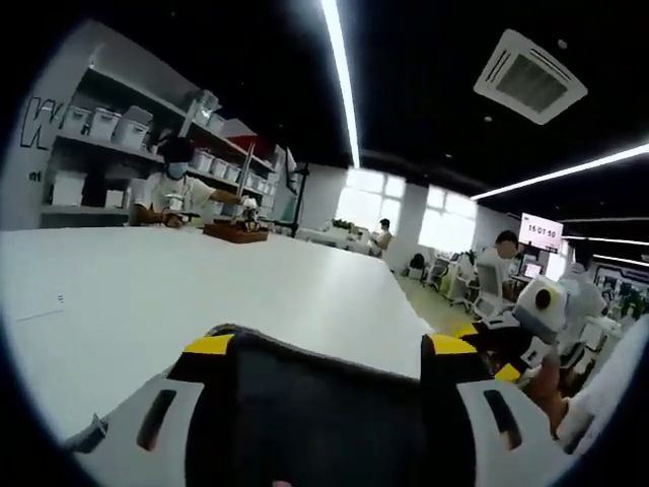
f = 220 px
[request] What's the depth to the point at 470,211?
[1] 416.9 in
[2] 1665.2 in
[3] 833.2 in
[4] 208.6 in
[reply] [4]
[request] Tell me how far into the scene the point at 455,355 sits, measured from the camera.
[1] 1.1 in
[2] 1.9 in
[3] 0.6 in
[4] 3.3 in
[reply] [4]
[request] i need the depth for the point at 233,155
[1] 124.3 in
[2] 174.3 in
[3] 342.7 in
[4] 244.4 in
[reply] [1]
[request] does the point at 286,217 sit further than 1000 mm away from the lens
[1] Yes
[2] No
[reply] [1]
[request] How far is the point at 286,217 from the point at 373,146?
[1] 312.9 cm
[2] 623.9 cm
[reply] [1]
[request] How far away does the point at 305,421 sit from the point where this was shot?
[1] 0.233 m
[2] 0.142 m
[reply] [2]
